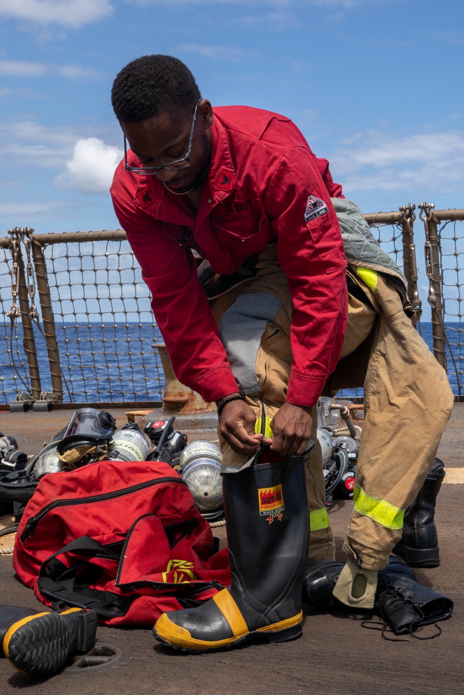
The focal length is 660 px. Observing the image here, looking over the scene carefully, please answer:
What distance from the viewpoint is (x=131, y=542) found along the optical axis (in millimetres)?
2453

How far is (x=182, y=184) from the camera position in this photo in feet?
7.38

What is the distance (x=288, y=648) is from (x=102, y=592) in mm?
734

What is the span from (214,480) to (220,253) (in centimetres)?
134

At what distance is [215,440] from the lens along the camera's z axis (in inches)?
198

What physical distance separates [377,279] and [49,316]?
5619mm

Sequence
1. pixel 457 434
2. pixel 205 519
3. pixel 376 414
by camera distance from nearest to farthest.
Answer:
1. pixel 376 414
2. pixel 205 519
3. pixel 457 434

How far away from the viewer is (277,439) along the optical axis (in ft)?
7.02

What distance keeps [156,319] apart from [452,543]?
5.30 ft

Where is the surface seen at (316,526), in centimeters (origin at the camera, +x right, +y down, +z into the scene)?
(32, 68, 253)

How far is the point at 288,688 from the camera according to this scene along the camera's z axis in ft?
5.72

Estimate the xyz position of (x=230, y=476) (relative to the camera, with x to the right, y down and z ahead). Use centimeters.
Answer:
(0, 42, 217)

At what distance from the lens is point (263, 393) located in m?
2.32

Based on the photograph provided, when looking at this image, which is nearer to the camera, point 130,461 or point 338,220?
point 338,220

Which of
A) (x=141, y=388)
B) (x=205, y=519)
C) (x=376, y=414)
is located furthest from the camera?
(x=141, y=388)

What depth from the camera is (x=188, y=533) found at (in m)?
2.77

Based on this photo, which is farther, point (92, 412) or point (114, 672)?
point (92, 412)

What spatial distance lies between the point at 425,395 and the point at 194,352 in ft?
2.68

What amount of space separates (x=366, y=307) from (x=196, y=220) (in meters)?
0.68

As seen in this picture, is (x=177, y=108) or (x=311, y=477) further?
(x=311, y=477)

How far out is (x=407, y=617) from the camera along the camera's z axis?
2.09 meters

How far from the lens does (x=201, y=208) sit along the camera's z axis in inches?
89.7

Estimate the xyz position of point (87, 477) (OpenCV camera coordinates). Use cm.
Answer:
(-62, 56, 284)
